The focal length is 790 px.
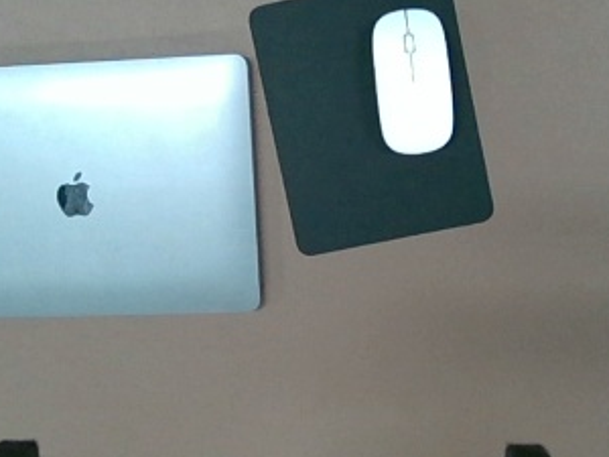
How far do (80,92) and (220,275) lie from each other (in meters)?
0.190

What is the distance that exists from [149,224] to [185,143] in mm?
75

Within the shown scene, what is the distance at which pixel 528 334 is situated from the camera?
2.154 feet

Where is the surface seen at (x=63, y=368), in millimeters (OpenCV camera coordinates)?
(-209, 121, 694)

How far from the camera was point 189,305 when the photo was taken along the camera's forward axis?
668mm

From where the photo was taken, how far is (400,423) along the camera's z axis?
678mm

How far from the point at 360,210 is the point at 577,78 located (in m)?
0.205

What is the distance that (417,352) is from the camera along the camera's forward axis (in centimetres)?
66.7

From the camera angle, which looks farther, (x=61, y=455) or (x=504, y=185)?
(x=61, y=455)

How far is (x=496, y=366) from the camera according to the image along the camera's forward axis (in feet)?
2.175

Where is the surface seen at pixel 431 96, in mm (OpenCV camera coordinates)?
(99, -103, 606)

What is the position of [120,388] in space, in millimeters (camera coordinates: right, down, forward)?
(-159, 138, 693)

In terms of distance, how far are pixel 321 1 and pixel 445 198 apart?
7.45 inches

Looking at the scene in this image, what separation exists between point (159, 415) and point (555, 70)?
17.41 inches

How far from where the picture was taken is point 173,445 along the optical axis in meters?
0.697

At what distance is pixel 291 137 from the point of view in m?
0.646

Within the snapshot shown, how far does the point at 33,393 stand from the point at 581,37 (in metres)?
0.552

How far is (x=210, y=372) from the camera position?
68.4 centimetres

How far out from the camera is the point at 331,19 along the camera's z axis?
2.062ft
